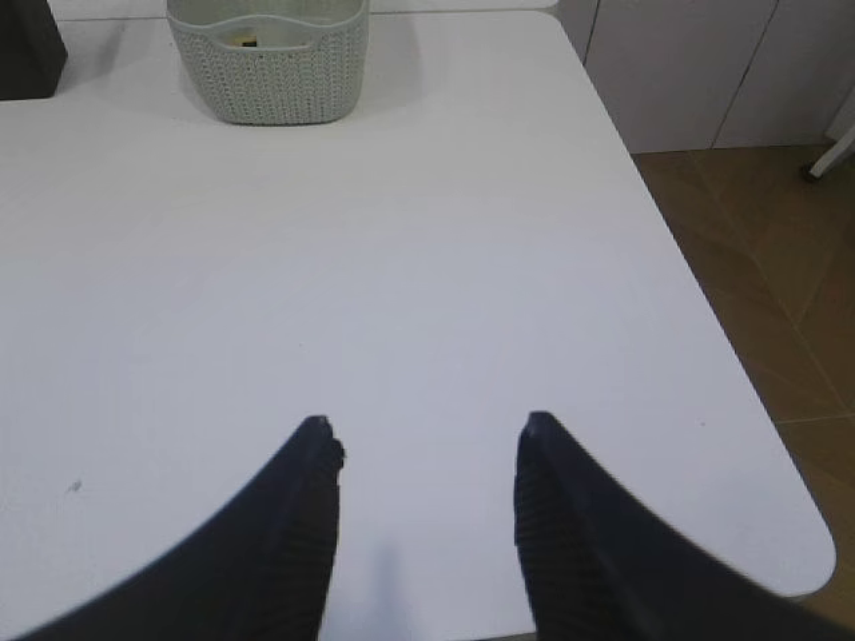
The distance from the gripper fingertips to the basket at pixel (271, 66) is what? Around 442mm, I'd say.
